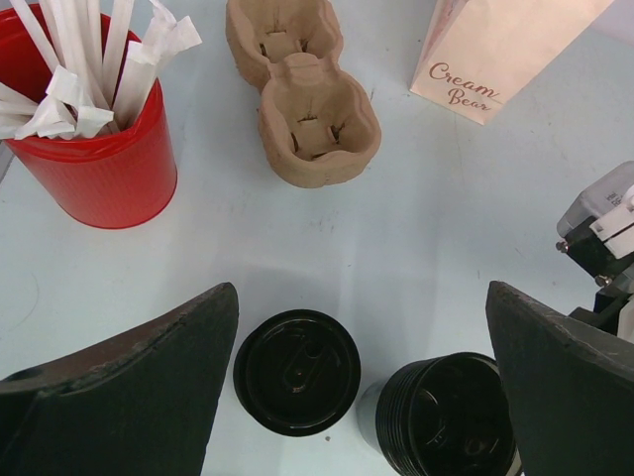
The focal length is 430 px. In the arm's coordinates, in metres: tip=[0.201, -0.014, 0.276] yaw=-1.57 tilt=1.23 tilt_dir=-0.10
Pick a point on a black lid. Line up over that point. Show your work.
Black lid: pixel (297, 361)
Spot straight below the gripper: (290, 343)
Error right in the image: about 0.007 m
Error up in the image: about -0.013 m
Image right, in the arm's axes = (cos(yaw), sin(yaw)) = (cos(-1.57), sin(-1.57)) = (0.001, -1.000)
Image up, in the arm's axes = (-sin(yaw), cos(yaw)) = (1.000, 0.001)
Move = error right * image right + error up * image up = 0.007 * (0.001, -1.000) + (-0.013) * (1.000, 0.001) = (-0.013, -0.007) m
Target = tip + move = (0.201, -0.014) + (-0.013, -0.007) = (0.188, -0.021) m
Length of the move = sqrt((-0.013)^2 + (-0.007)^2) = 0.015 m
Lined up to begin with (within 0.02 m)? 0.015 < 0.02, so yes
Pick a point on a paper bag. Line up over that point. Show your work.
Paper bag: pixel (495, 39)
Spot straight below the gripper: (290, 343)
Error right in the image: about 0.191 m
Error up in the image: about 0.313 m
Image right, in the arm's axes = (cos(yaw), sin(yaw)) = (cos(-1.57), sin(-1.57)) = (0.001, -1.000)
Image up, in the arm's axes = (-sin(yaw), cos(yaw)) = (1.000, 0.001)
Move = error right * image right + error up * image up = 0.191 * (0.001, -1.000) + 0.313 * (1.000, 0.001) = (0.313, -0.191) m
Target = tip + move = (0.201, -0.014) + (0.313, -0.191) = (0.514, -0.205) m
Length of the move = sqrt(0.313^2 + (-0.191)^2) = 0.367 m
Lined up to begin with (within 0.02 m)? 0.367 >= 0.02, so no
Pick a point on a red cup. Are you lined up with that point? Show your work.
Red cup: pixel (108, 176)
Spot straight below the gripper: (290, 343)
Error right in the image: about -0.136 m
Error up in the image: about 0.106 m
Image right, in the arm's axes = (cos(yaw), sin(yaw)) = (cos(-1.57), sin(-1.57)) = (0.001, -1.000)
Image up, in the arm's axes = (-sin(yaw), cos(yaw)) = (1.000, 0.001)
Move = error right * image right + error up * image up = -0.136 * (0.001, -1.000) + 0.106 * (1.000, 0.001) = (0.106, 0.136) m
Target = tip + move = (0.201, -0.014) + (0.106, 0.136) = (0.307, 0.122) m
Length of the move = sqrt(0.106^2 + 0.136^2) = 0.172 m
Lined up (within 0.02 m)? 0.172 >= 0.02, so no
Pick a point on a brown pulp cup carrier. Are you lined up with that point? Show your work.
Brown pulp cup carrier: pixel (318, 121)
Spot straight below the gripper: (290, 343)
Error right in the image: about 0.021 m
Error up in the image: about 0.229 m
Image right, in the arm's axes = (cos(yaw), sin(yaw)) = (cos(-1.57), sin(-1.57)) = (0.001, -1.000)
Image up, in the arm's axes = (-sin(yaw), cos(yaw)) = (1.000, 0.001)
Move = error right * image right + error up * image up = 0.021 * (0.001, -1.000) + 0.229 * (1.000, 0.001) = (0.229, -0.021) m
Target = tip + move = (0.201, -0.014) + (0.229, -0.021) = (0.430, -0.035) m
Length of the move = sqrt(0.229^2 + (-0.021)^2) = 0.230 m
Lined up (within 0.02 m)? 0.230 >= 0.02, so no
